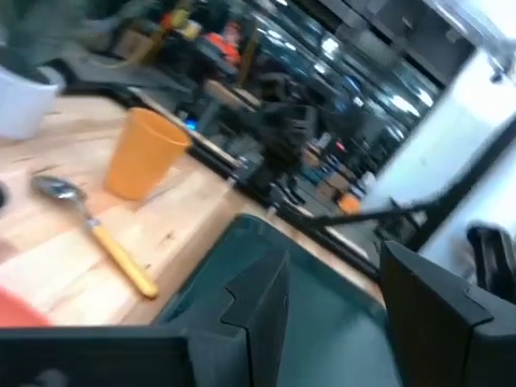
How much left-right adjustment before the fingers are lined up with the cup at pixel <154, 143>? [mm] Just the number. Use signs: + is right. -189
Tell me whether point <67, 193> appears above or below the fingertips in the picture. above
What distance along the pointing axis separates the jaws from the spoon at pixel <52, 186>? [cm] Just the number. 25.4
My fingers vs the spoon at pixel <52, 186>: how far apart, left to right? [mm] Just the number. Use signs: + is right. -280
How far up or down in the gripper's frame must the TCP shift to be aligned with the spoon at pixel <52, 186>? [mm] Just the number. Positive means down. 60
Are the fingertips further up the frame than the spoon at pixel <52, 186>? no
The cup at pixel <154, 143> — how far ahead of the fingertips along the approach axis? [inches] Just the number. 12.5
